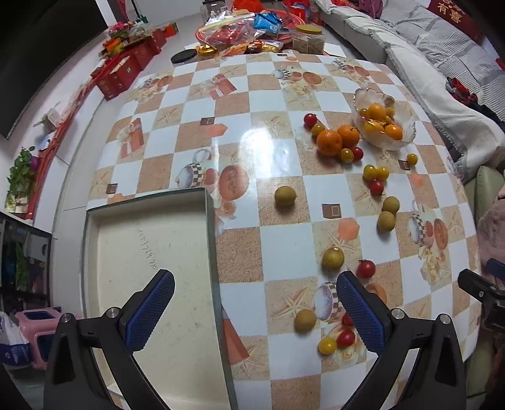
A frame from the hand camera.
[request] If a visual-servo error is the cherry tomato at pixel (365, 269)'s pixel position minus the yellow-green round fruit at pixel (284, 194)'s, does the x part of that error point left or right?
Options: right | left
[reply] right
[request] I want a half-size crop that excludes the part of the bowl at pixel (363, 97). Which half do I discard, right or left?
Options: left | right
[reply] right
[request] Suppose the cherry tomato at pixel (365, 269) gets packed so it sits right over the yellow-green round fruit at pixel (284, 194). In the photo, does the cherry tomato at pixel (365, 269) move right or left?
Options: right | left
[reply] left
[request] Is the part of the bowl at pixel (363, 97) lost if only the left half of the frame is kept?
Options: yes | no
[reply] yes
